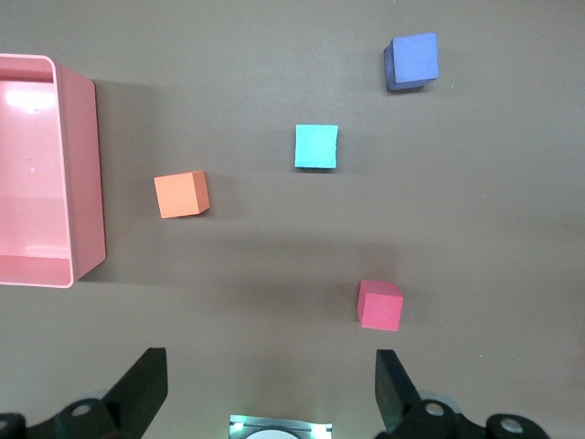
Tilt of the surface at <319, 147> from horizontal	3°
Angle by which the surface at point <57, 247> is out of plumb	89°
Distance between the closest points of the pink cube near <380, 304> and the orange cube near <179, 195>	273 millimeters
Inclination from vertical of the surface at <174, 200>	86°
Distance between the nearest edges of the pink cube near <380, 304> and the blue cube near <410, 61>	298 millimeters
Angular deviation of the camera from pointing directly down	11°
